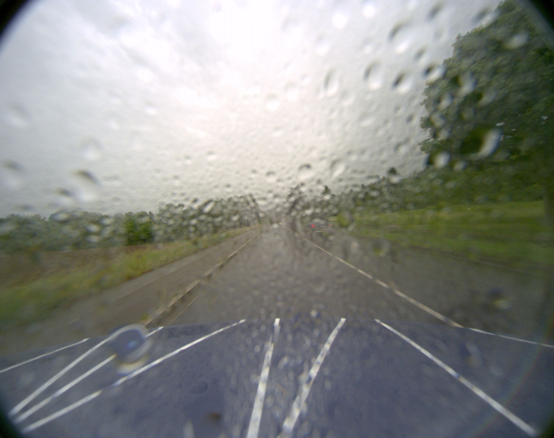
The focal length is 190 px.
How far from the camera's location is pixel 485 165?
39.2ft

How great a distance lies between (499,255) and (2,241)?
400 feet

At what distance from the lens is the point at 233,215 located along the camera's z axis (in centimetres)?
6498

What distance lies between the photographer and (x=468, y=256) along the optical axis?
6.58 m

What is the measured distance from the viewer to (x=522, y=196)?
4318 cm

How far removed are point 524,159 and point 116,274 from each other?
1864cm

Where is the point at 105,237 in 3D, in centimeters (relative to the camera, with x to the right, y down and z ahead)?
(-5998, 550, 6761)

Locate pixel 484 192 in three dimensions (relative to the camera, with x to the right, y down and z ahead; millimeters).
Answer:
(50189, -7084, 47436)

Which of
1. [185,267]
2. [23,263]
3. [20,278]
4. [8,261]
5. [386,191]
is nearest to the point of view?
[185,267]

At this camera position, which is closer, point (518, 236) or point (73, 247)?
point (518, 236)

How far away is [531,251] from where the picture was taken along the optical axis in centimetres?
619

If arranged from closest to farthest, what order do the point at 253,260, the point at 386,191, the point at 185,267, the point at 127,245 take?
1. the point at 185,267
2. the point at 253,260
3. the point at 127,245
4. the point at 386,191

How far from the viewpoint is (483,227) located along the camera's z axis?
13152 mm

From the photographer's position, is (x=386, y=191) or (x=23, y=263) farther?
(x=386, y=191)

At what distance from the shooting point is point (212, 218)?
181 ft

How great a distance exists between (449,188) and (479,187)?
1836 centimetres

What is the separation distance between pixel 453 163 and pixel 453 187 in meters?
61.4

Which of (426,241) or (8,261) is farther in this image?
(8,261)

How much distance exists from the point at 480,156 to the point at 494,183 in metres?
56.5

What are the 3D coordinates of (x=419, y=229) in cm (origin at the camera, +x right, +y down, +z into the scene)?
(1096, 66, 1511)

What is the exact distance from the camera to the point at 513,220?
1492 centimetres

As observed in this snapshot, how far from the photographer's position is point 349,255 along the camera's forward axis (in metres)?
8.54

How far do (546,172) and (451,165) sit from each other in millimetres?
4023
